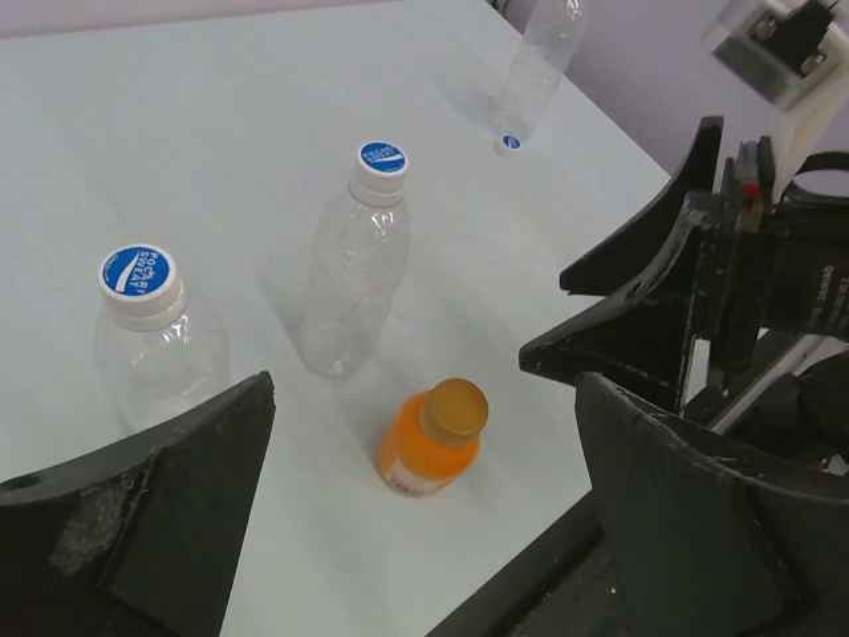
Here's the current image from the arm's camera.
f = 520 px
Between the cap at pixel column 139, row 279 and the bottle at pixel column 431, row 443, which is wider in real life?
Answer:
The bottle
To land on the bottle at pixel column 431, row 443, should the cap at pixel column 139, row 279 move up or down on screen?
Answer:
Down
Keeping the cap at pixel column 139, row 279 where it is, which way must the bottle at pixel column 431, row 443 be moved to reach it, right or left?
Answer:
Left
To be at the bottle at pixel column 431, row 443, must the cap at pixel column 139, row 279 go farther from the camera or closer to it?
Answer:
Farther
